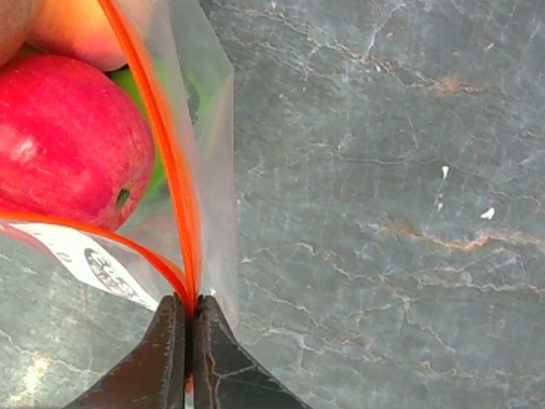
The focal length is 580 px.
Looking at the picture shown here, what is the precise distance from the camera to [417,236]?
16.41 inches

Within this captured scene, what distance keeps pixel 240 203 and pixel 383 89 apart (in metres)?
0.119

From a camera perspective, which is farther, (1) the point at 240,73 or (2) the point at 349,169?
(2) the point at 349,169

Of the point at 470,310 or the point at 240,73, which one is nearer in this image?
the point at 240,73

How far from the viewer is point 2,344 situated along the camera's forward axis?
0.351 m

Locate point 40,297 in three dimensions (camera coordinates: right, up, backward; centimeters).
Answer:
(-14.9, -6.0, -35.3)

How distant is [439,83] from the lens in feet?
1.320

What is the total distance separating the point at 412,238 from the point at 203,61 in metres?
0.188

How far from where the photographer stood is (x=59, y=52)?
0.696ft

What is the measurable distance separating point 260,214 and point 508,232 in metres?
0.184

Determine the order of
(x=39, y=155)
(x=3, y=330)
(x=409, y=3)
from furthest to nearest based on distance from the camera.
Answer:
(x=409, y=3) → (x=3, y=330) → (x=39, y=155)

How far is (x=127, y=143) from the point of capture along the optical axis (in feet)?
0.711

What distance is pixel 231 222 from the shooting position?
375 mm

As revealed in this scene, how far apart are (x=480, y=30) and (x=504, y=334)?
21.9 centimetres

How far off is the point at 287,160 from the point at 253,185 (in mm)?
28

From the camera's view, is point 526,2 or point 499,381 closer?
point 526,2

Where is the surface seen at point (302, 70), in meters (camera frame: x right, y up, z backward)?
(0.017, 0.085, -0.376)

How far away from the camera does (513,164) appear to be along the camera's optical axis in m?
0.427

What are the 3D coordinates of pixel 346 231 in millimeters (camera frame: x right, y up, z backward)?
(49, -19, -402)

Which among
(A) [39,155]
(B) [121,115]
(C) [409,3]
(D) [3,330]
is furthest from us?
(C) [409,3]

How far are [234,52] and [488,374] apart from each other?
0.997 ft

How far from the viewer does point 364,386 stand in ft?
1.396

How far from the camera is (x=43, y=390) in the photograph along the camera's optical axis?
36.3 cm
